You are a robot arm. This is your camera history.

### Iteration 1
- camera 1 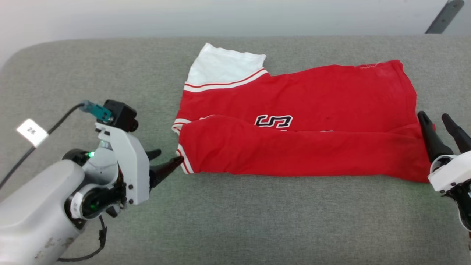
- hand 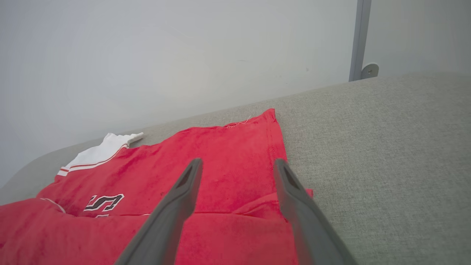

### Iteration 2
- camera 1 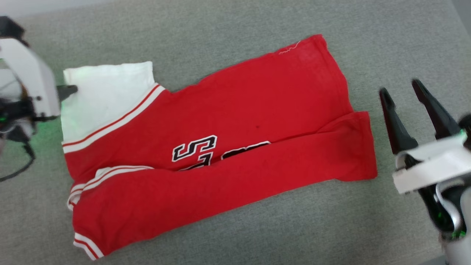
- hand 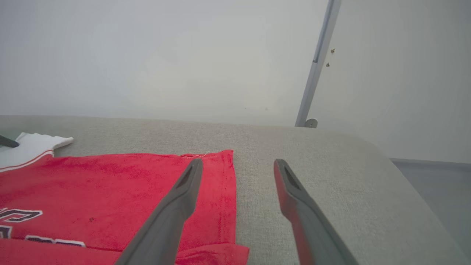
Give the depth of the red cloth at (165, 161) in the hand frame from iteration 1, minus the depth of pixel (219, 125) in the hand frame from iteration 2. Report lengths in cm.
-12.7 cm
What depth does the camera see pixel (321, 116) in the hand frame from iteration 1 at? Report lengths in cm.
roughly 25.3 cm
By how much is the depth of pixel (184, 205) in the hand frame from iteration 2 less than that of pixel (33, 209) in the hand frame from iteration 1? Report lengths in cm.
17.5 cm
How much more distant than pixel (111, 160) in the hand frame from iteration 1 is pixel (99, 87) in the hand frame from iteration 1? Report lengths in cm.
roughly 21.1 cm
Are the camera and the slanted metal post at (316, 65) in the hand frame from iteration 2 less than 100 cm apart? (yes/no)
yes
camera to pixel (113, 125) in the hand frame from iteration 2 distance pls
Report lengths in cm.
roughly 37.2 cm
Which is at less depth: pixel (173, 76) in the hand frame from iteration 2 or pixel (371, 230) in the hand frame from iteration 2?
pixel (371, 230) in the hand frame from iteration 2
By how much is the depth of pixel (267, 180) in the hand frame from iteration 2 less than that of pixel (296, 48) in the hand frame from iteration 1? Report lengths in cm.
15.4 cm
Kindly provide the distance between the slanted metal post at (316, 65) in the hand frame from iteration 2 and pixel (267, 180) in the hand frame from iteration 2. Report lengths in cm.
roughly 39.5 cm
